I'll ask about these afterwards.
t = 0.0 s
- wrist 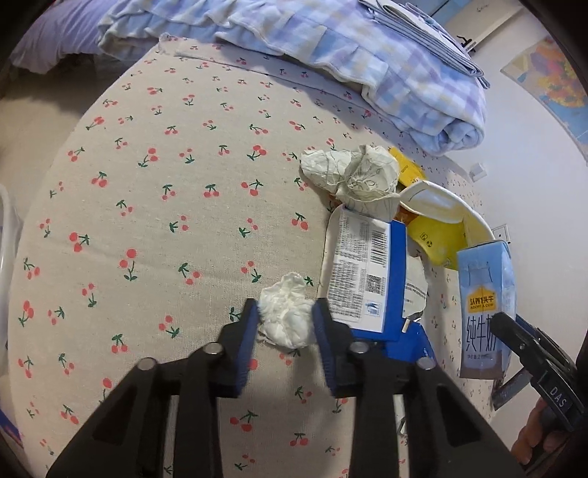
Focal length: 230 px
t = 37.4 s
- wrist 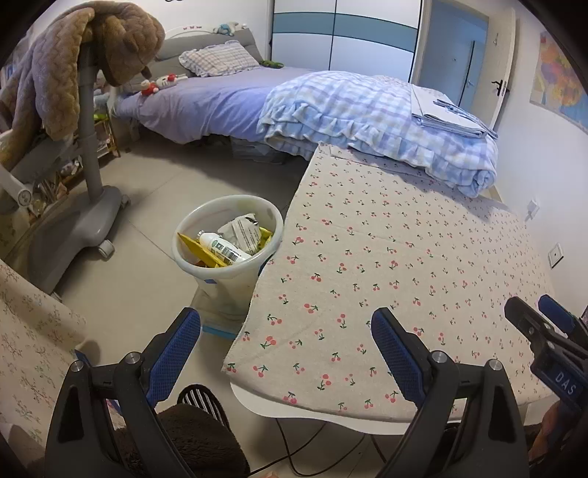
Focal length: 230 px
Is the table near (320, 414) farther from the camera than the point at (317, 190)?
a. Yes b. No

b. No

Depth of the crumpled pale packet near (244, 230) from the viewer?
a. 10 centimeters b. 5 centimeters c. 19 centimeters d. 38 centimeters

d. 38 centimeters

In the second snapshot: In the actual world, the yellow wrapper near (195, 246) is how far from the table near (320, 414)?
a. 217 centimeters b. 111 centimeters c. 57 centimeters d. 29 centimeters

d. 29 centimeters

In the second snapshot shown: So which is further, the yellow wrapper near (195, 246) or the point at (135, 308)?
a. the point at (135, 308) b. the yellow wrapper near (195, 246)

a. the point at (135, 308)

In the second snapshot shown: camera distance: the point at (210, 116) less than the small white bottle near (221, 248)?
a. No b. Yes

a. No

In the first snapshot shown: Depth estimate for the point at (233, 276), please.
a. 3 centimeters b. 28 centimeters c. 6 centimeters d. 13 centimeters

d. 13 centimeters

